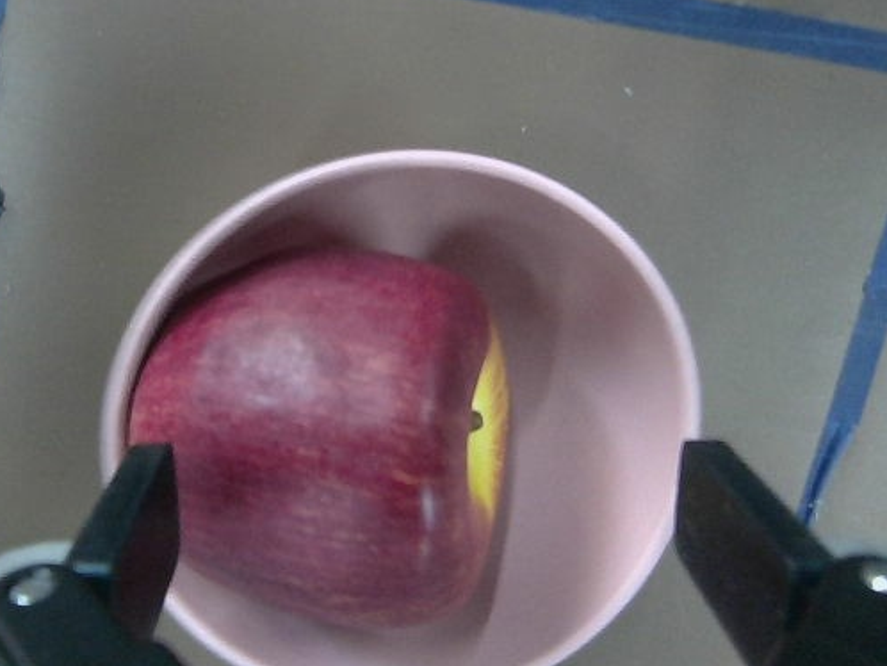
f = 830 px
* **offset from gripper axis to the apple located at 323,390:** left by 2 cm, up by 1 cm
